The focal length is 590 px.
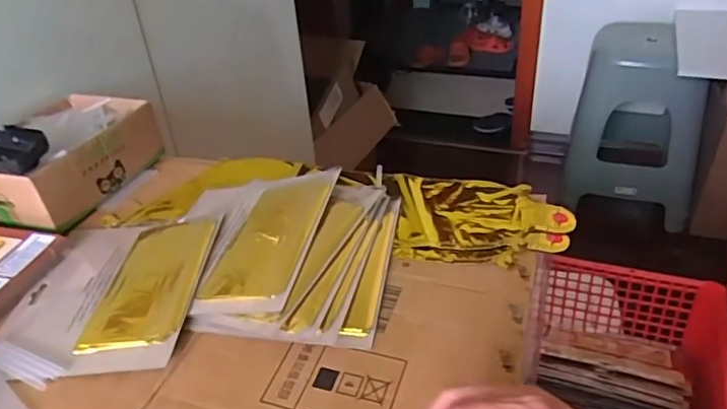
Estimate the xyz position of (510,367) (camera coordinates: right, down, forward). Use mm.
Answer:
(107, 120, 427)

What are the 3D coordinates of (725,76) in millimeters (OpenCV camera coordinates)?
(979, -345, 1610)

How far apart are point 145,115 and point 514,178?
77.80 inches

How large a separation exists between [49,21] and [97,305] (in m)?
0.527

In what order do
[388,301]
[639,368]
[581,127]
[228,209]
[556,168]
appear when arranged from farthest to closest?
[556,168] → [581,127] → [639,368] → [228,209] → [388,301]

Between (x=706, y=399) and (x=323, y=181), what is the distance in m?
0.704

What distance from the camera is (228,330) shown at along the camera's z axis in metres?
0.456

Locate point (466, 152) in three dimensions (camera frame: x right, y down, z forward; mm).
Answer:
(435, -218, 2499)

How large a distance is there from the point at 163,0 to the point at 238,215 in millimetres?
1006

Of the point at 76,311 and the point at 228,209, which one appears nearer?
the point at 76,311

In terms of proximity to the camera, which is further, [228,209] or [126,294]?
[228,209]

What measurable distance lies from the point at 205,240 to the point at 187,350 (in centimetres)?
14.6

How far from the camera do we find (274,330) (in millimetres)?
446

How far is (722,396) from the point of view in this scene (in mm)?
858

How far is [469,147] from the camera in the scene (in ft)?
8.160

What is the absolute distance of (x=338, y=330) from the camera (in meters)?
0.456

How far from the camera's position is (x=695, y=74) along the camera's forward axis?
164.1cm

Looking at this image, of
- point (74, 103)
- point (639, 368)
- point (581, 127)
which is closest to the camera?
point (74, 103)

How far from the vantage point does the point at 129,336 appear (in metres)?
0.459

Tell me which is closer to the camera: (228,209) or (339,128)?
(228,209)

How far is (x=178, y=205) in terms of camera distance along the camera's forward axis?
62.7 cm

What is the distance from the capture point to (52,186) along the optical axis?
0.581 meters

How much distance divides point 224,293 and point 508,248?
0.256 m
